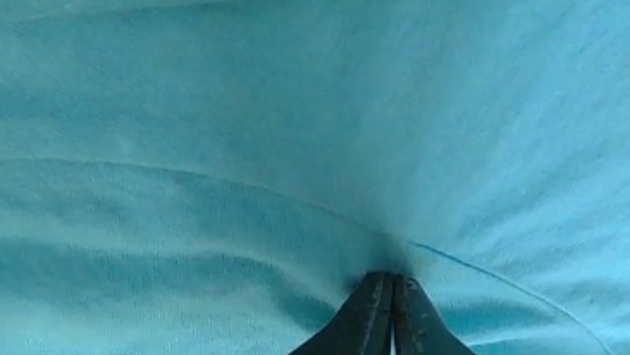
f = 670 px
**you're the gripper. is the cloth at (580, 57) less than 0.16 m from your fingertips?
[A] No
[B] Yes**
B

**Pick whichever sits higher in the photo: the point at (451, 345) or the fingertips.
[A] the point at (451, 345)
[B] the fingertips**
B

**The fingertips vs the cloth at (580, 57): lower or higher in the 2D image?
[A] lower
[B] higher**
A

